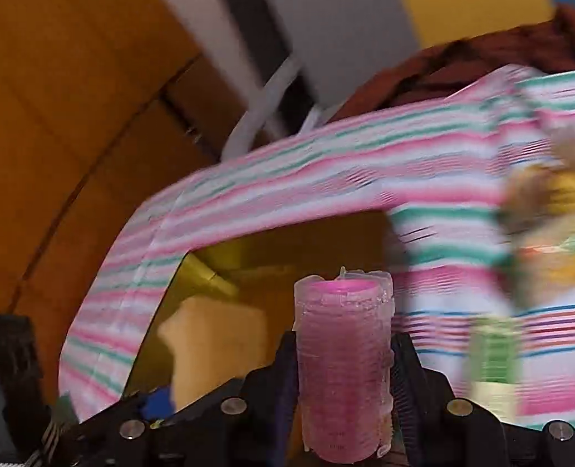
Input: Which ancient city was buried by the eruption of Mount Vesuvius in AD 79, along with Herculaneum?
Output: Pompeii was buried by the eruption.
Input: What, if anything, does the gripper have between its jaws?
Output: It is holding a pink item that looks like it is in a clear, crinkled wrapper.
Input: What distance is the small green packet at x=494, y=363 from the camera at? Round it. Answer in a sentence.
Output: It's 7 inches away.
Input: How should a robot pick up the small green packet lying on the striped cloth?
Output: Pinch it gently by its sides.
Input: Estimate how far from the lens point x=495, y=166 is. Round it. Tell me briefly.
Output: Roughly 11 inches from the viewpoint.
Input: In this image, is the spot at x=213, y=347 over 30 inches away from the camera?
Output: no
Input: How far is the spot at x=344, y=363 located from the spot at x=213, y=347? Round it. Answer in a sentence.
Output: It's about 10 inches.
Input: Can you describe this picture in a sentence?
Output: A black gripper holds up a pink item over an open brown box on a striped cloth, with several small packets lying to the right.
